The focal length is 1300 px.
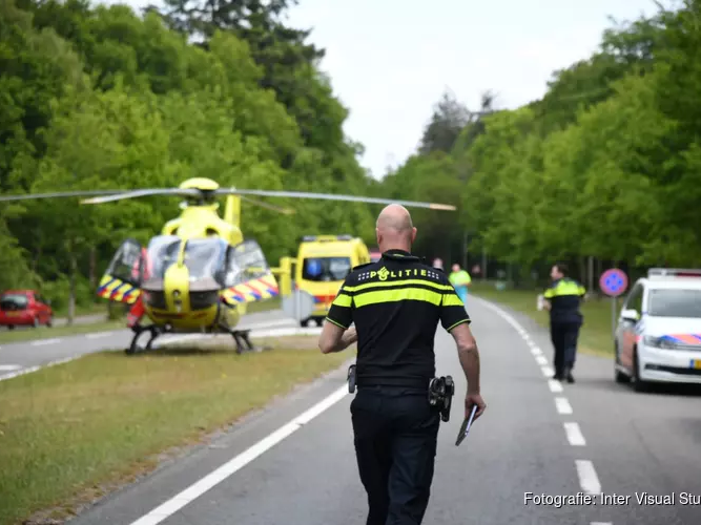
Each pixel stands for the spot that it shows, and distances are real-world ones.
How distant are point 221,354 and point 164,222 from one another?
78.5 ft

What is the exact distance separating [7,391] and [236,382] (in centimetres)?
338

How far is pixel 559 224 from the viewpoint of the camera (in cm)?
6301

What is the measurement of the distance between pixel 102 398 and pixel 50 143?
33343mm

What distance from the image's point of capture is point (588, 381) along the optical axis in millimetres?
20642

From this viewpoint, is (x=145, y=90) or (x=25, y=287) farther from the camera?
(x=145, y=90)

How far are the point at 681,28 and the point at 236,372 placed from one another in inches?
643

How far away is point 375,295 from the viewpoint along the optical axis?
6075 mm

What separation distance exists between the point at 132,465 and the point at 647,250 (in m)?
36.3

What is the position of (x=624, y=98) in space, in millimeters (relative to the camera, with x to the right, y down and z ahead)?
(11667, -6996, 55334)

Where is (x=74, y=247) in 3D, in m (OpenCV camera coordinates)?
(-10.22, -0.56, 47.99)

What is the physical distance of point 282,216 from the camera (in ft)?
218

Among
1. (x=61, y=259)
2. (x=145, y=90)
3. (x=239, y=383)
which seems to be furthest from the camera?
(x=145, y=90)

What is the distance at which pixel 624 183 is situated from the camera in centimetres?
4276

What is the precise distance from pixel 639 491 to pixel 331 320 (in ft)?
14.2

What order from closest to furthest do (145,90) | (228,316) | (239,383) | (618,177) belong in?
(239,383)
(228,316)
(618,177)
(145,90)

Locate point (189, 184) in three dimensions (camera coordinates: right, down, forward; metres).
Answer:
(-3.37, -1.64, 27.19)

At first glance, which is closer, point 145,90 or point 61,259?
point 61,259

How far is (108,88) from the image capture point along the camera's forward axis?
225 feet

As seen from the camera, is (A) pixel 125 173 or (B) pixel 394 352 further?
(A) pixel 125 173

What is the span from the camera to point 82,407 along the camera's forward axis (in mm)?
15603

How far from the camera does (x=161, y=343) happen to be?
3201 cm

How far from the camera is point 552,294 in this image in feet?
64.4
